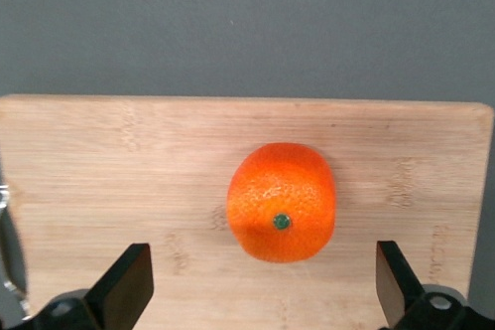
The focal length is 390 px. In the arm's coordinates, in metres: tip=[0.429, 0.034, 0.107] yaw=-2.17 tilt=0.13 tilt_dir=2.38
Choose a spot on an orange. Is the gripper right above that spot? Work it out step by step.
Orange: pixel (280, 203)
Going straight down, the gripper lands at: (272, 218)
Offset right in the picture ≈ 0.004 m
Offset up in the picture ≈ 0.008 m
Picture right, in the arm's axes = (cos(yaw), sin(yaw)) = (cos(-2.17), sin(-2.17)) = (-0.564, -0.826)
Picture up, in the arm's axes = (-sin(yaw), cos(yaw)) = (0.826, -0.564)
Move = offset right × picture right + offset up × picture up = 0.004 × (-0.564, -0.826) + 0.008 × (0.826, -0.564) = (0.004, -0.008) m
Target = tip + move = (0.429, 0.034) + (0.004, -0.008) = (0.433, 0.026) m
Distance to move = √(0.004² + (-0.008)²) = 0.009 m
Lined up (within 0.02 m)? 0.009 < 0.02, so yes
